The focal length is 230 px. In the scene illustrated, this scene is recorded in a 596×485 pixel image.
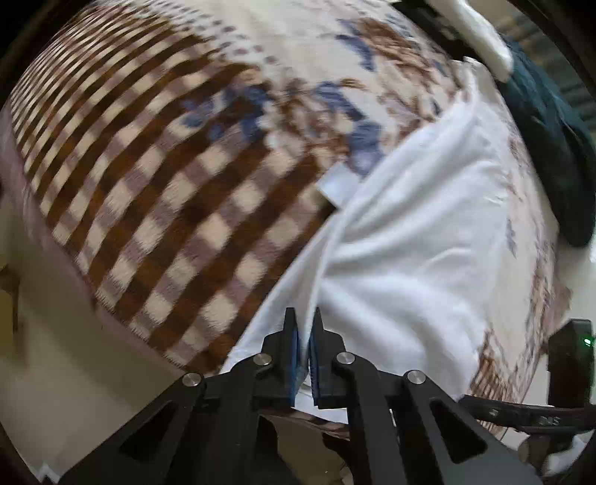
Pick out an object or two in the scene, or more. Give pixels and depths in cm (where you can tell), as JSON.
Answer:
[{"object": "dark teal blanket", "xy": [551, 142]}, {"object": "white garment", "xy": [410, 239], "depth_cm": 15.6}]

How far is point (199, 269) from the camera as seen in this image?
0.369 feet

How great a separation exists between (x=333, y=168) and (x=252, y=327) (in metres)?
0.11

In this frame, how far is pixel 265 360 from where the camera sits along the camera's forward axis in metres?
0.08

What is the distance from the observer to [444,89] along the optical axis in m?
0.21

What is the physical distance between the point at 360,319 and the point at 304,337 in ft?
0.19

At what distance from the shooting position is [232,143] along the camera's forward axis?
0.392ft

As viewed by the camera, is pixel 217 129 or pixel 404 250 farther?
pixel 404 250

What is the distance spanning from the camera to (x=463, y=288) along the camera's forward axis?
0.614 ft

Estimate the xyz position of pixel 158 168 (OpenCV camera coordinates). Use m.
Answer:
(-0.081, -0.047, 0.105)

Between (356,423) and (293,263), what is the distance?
90mm

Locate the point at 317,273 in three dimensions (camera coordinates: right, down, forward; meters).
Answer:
(0.009, 0.011, 0.121)

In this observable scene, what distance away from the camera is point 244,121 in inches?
4.80

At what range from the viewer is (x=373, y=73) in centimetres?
15.9

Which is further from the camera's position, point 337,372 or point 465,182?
point 465,182

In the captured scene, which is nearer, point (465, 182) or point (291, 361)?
point (291, 361)

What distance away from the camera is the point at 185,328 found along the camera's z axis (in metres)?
0.11

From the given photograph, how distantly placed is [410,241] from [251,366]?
13.8cm
